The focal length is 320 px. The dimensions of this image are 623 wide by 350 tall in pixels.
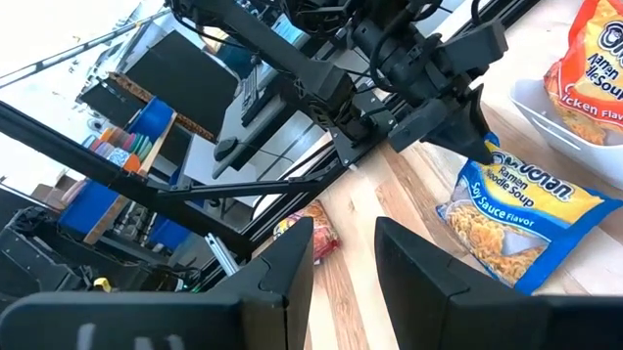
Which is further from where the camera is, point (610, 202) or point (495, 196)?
point (495, 196)

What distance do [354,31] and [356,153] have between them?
28.3 cm

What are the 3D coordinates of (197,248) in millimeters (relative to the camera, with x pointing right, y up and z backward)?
(-818, -531, -2282)

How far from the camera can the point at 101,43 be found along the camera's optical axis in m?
3.513

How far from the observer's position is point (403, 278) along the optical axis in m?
0.087

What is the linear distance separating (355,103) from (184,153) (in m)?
2.421

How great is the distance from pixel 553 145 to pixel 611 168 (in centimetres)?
7.6

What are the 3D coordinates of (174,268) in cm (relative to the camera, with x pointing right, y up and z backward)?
(-35.4, -24.3, -82.3)

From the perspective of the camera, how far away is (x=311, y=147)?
2.472 ft

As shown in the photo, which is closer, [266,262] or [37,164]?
[266,262]

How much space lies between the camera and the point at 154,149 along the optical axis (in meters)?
2.238

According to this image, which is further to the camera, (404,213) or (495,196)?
(404,213)

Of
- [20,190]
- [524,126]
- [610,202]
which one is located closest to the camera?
[610,202]

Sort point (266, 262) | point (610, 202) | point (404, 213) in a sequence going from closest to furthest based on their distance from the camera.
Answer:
1. point (266, 262)
2. point (610, 202)
3. point (404, 213)

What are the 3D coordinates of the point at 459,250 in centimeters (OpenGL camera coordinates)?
(16.7, -8.6, -35.4)

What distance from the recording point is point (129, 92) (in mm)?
3091

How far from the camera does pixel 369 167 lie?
1.839 feet

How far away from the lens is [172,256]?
2.554 metres

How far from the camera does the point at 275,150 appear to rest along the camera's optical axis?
3.319ft

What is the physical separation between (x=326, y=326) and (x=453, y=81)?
0.345 meters

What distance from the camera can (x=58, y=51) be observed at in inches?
136.14

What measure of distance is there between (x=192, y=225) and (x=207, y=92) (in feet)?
10.033

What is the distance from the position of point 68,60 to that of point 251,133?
3.636 meters
